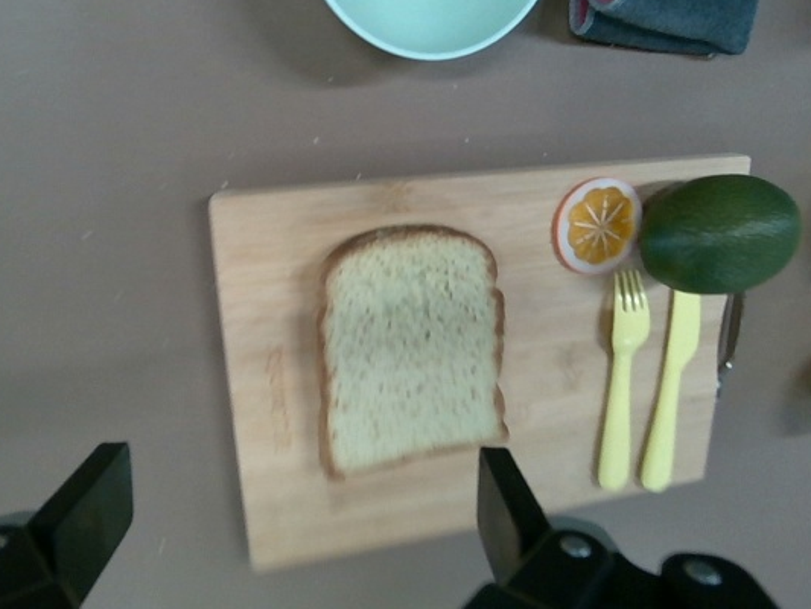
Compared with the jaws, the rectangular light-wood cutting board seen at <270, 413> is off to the left.
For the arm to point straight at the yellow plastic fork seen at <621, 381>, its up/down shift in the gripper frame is 2.1 inches down.
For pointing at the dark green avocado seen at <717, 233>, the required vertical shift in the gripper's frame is up.
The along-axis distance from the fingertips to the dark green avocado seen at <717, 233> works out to 5.8 inches.
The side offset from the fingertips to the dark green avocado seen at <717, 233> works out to 8.1 inches right.
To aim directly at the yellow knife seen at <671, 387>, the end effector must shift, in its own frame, down.
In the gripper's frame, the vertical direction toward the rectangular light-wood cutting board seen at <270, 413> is down.
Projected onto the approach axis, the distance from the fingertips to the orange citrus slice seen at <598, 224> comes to 7.4 inches.
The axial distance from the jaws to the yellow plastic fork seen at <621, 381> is 8.3 inches.
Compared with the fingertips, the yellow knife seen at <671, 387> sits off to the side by 9.0 inches right.
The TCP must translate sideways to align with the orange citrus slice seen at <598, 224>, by 6.3 inches right.
